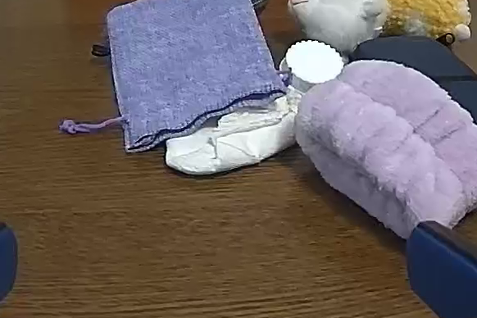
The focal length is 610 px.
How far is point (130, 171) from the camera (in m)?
0.304
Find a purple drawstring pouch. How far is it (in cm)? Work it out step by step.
Pixel: (191, 53)
Endpoints: (114, 85), (259, 28)
Size in the image = √((259 - 114)² + (85 - 28)²) = 156 px
True size ≈ 9.5 cm
Distance = focal length × true size / size in the image = 610 × 9.5 / 156 = 37.1 cm
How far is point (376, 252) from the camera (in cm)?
25.4
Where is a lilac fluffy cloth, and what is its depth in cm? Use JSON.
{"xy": [387, 138], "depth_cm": 25.3}
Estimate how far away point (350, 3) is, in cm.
39.2
